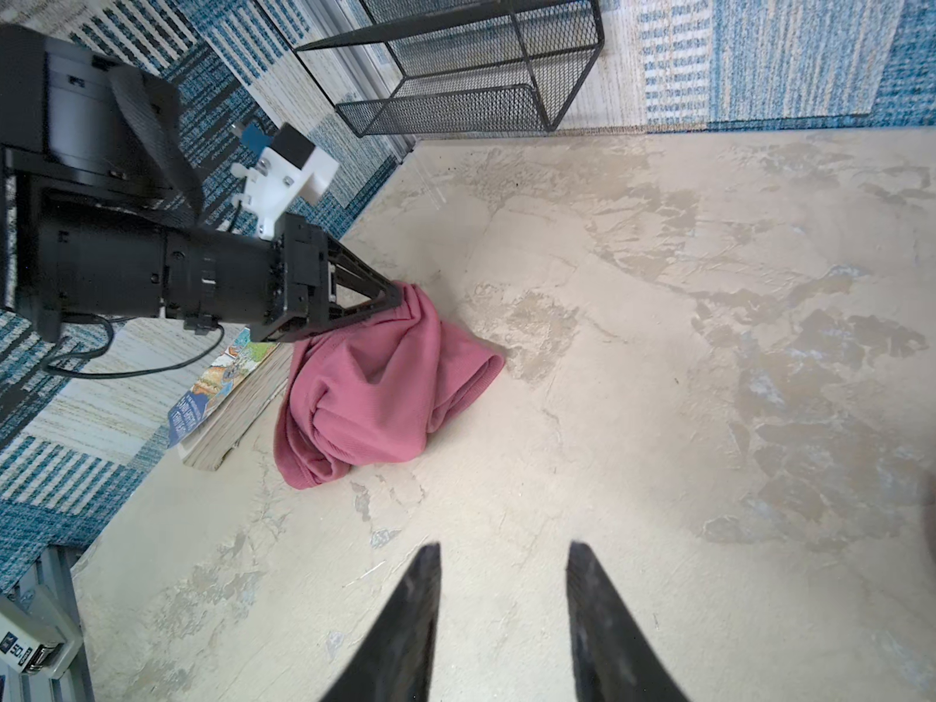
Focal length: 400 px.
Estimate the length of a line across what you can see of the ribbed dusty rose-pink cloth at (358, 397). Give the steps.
Actual size ≈ 18.9 cm
Edge pixels: (274, 447), (468, 334)
Size in the image = √((468 - 274)² + (447 - 334)²) = 225 px
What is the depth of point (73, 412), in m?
0.481
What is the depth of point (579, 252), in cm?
38.4
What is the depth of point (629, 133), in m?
0.454
